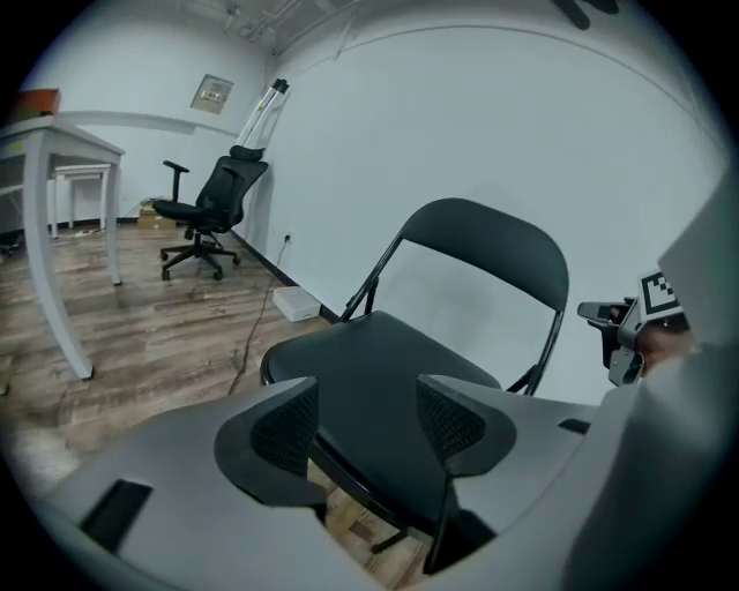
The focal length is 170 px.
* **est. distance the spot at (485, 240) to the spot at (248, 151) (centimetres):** 196.8
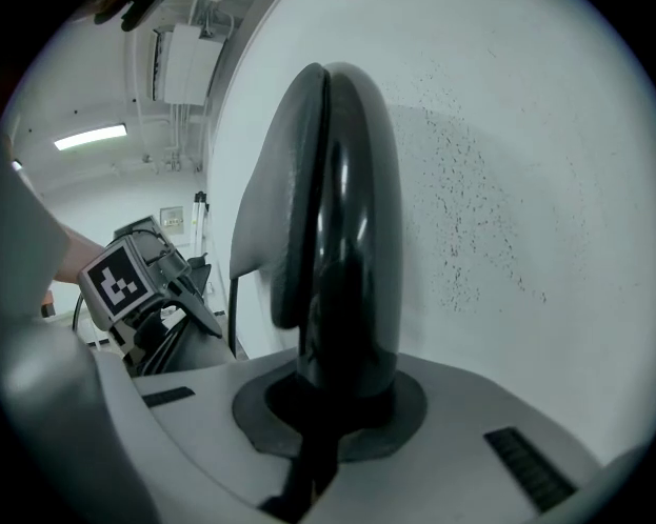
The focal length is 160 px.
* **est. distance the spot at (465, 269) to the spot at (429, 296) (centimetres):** 3.2
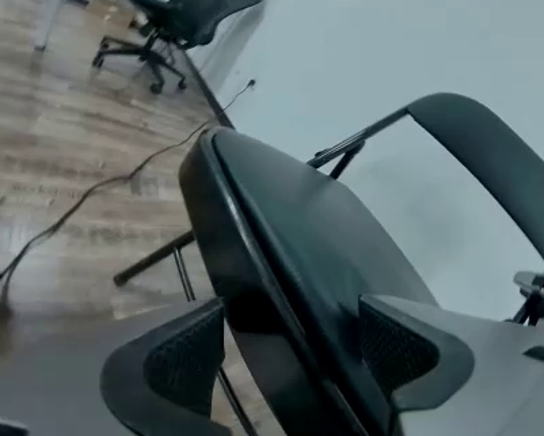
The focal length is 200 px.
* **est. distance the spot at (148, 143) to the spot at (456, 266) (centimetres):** 117.0
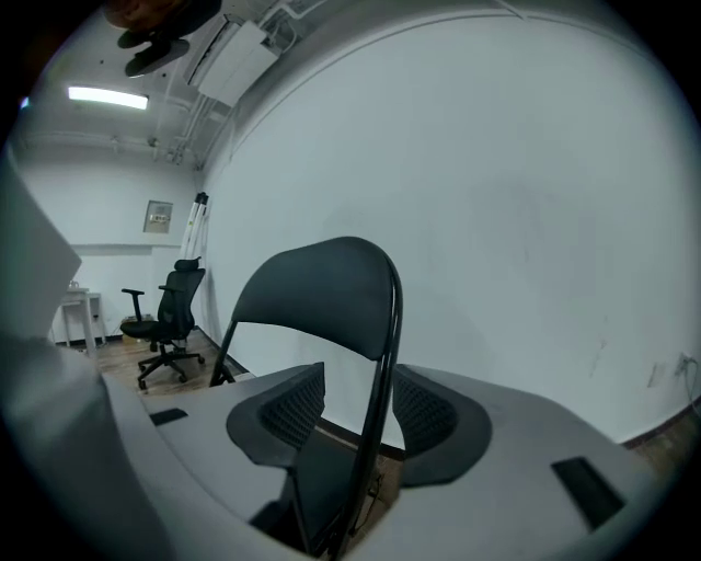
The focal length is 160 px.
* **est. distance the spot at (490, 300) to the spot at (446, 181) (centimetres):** 31.8
